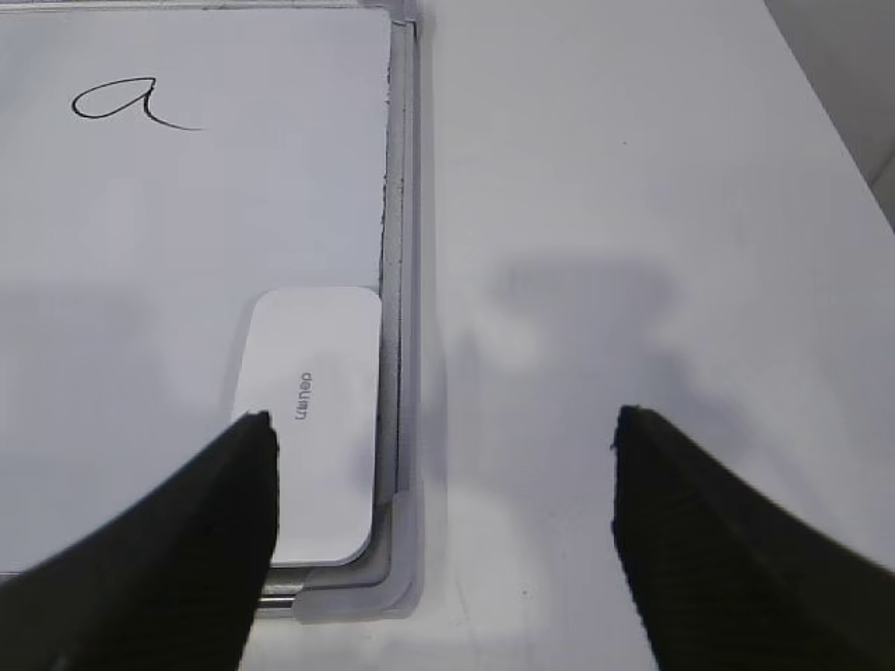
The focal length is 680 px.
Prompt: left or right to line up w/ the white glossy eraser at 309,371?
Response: left

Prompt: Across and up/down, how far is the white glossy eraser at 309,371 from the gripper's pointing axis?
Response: left 5.7 centimetres / down 7.9 centimetres

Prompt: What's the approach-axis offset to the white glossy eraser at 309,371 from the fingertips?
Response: 17.0 centimetres

